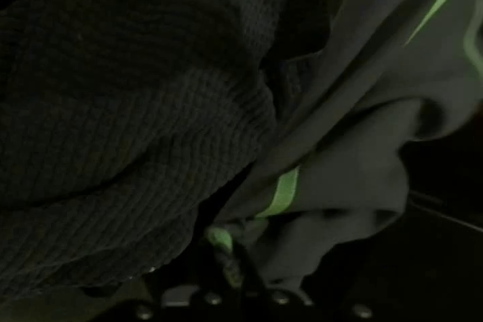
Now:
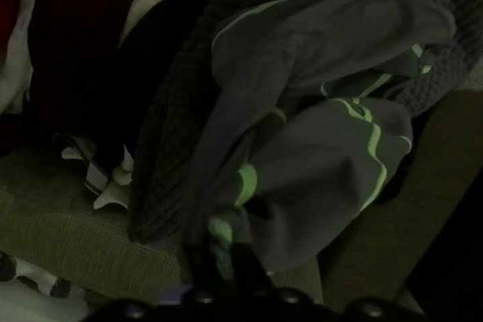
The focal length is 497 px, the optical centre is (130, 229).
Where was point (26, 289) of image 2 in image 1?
out of view
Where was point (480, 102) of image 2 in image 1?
hidden
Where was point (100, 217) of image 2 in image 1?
out of view
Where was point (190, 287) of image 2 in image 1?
on the gripper
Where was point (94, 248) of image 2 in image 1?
out of view
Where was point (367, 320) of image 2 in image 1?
on the gripper
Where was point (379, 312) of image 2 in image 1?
on the gripper
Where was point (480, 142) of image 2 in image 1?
hidden
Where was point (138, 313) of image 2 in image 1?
on the gripper
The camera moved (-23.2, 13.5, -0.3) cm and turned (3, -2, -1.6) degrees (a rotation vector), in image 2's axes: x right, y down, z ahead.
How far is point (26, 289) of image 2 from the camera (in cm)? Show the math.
Match in image 1: out of view, so can't triangulate
Depth ≈ 89.9 cm
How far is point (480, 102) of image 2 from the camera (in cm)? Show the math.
Match in image 1: hidden, so can't triangulate
Depth ≈ 68.5 cm
